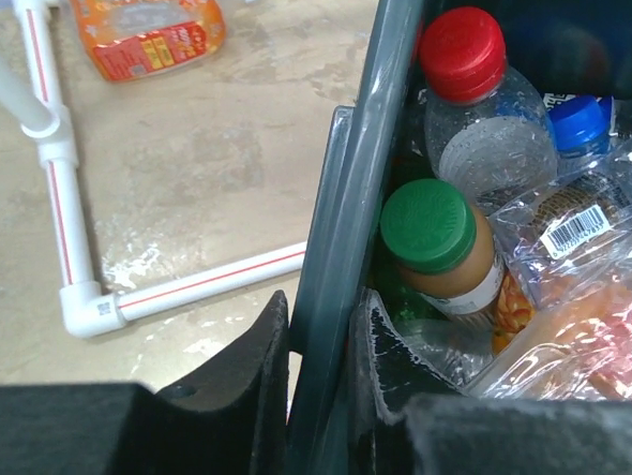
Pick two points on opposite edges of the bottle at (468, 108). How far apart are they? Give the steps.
Physical size ≈ 5.1 cm
Opposite edges: (425, 125), (531, 85)
Apparent size = √((531 - 425)² + (125 - 85)²) = 113 px
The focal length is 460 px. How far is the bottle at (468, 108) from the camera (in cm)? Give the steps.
Depth = focal length · physical size / apparent size = 460 · 5.1 / 113 = 20.8 cm
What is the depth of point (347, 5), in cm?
58.3
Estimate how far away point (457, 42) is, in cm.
17.7
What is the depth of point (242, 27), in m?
0.56
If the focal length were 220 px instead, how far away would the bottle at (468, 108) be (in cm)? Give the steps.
Depth = focal length · physical size / apparent size = 220 · 5.1 / 113 = 9.9 cm
